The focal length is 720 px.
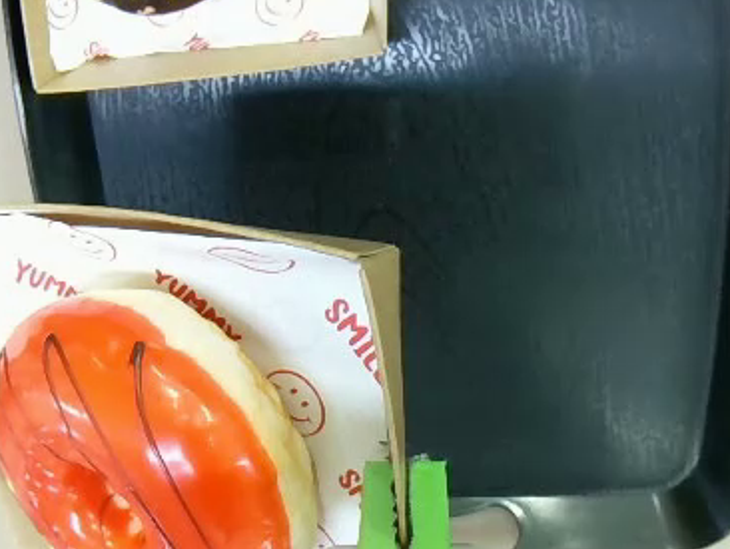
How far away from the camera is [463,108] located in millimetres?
257

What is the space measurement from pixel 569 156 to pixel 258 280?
0.521ft

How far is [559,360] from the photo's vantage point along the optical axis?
0.946ft

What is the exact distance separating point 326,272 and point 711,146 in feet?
0.599

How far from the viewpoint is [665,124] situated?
0.248 m

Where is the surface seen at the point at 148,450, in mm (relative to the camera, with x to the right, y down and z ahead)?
(-43, 34, 135)

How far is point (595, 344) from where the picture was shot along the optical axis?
11.16 inches

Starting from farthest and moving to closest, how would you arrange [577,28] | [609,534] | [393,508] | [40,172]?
[609,534] → [40,172] → [577,28] → [393,508]

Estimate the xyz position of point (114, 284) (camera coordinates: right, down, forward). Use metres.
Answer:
(-0.053, 0.002, 0.147)

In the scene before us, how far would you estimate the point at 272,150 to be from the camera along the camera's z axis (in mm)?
273

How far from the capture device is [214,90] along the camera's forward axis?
0.266 meters

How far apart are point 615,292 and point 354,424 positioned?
0.163 meters

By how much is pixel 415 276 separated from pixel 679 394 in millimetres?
124

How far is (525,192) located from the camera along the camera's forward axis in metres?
0.265

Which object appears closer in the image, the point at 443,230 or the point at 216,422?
the point at 216,422

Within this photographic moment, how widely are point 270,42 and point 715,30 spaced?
161 millimetres

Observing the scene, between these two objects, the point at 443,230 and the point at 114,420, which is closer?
the point at 114,420

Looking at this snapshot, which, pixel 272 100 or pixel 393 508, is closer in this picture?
pixel 393 508

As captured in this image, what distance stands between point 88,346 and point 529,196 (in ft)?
0.588

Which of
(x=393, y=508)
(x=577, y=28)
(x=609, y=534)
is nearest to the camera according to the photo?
(x=393, y=508)

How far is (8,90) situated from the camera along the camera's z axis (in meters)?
0.284

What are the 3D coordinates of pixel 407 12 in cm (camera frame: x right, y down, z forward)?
(1.5, -9.4, 24.8)

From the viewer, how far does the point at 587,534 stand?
306 mm
